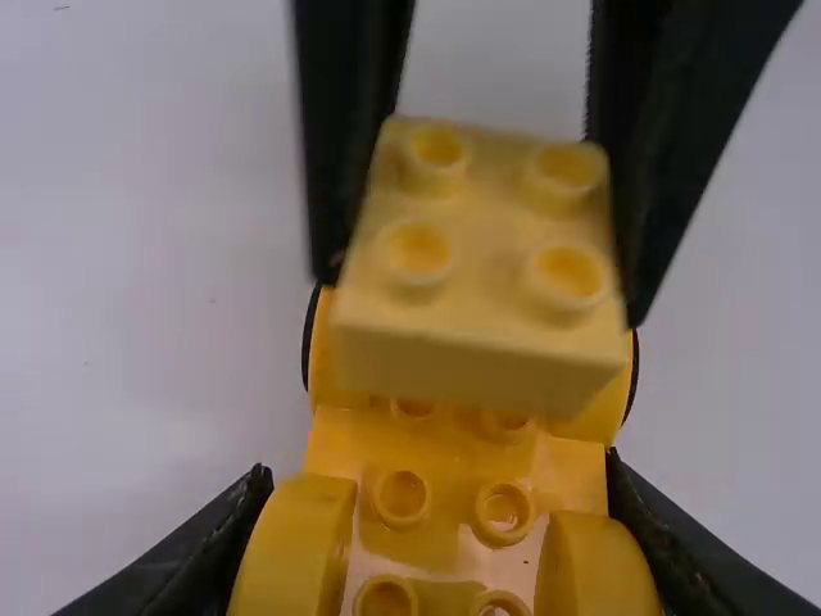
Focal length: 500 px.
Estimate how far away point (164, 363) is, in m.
0.117
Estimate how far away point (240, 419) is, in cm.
11.0
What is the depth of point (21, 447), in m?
0.106
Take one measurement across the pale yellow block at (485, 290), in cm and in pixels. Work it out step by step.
Actual size: about 3.9 cm
Endpoints: (472, 405), (504, 129)
Apparent size = sqrt((504 - 472)^2 + (405 - 129)^2) = 278 px
